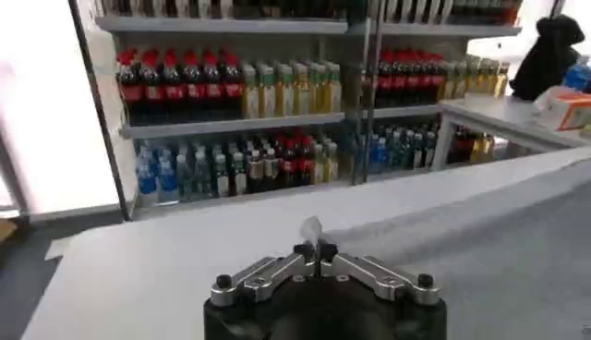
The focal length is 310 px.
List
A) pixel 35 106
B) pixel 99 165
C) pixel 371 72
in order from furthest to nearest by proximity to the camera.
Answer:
pixel 99 165
pixel 35 106
pixel 371 72

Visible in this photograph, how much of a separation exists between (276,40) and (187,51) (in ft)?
1.402

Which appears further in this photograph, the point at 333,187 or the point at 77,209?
the point at 77,209

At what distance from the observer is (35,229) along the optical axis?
166.5 cm

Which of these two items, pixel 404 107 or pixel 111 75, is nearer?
pixel 111 75

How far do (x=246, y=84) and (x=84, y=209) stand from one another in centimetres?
129.5

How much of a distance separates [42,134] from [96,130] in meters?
0.244

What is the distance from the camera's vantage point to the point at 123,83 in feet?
3.426

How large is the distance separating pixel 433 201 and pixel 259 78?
90.2cm

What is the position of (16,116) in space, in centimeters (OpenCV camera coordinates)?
(-137.0, -27.9, 147.9)

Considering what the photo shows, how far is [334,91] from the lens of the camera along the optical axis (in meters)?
1.296

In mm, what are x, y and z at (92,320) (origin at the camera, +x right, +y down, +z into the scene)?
(-200, 143, 296)

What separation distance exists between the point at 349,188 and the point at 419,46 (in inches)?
59.31

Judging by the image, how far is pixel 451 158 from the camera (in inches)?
64.20

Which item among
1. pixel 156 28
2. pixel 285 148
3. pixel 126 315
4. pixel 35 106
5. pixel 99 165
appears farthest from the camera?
pixel 99 165

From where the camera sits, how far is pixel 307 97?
1.263 meters

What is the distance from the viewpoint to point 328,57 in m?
1.559

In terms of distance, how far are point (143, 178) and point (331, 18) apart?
99.0 centimetres

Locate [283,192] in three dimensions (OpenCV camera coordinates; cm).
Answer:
(-5.4, 8.2, 133.5)

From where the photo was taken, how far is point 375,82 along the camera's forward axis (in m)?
1.198

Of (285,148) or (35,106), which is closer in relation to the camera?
(285,148)

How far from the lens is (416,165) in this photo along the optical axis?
1570mm

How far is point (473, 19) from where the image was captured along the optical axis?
148.0 cm
